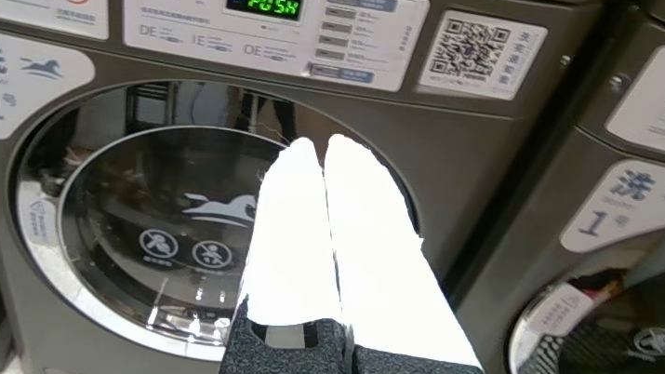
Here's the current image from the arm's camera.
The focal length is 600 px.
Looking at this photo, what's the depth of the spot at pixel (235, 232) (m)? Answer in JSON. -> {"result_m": 0.797}
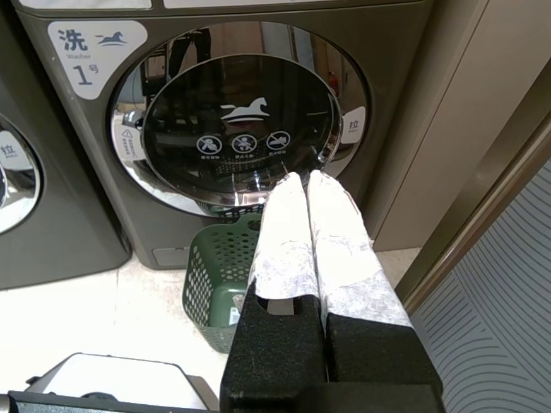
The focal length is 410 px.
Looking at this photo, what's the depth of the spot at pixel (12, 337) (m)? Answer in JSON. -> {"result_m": 1.171}
